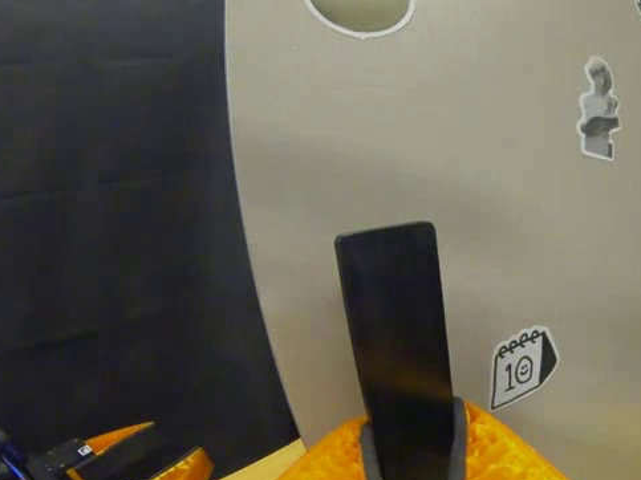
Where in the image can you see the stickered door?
(483, 143)

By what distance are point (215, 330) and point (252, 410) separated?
0.283 metres

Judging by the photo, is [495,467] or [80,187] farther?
[80,187]

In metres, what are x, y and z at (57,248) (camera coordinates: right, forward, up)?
(-0.675, 0.924, -0.027)

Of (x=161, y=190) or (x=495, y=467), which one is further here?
(x=161, y=190)

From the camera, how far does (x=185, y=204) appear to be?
1030 millimetres

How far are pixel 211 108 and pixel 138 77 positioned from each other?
0.230m

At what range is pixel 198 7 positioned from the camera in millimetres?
1001

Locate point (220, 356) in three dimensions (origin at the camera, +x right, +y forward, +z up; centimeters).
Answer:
(-27.6, 107.2, -34.4)

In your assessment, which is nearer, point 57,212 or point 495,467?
point 495,467

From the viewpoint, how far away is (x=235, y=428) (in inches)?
42.53

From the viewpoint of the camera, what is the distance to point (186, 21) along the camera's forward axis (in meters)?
0.995

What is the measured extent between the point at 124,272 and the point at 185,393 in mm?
387

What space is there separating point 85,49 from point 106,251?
1.993ft

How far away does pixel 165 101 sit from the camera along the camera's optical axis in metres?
0.997

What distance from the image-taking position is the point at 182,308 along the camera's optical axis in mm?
1038

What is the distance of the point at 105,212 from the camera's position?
3.176 feet

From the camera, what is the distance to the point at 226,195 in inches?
41.76
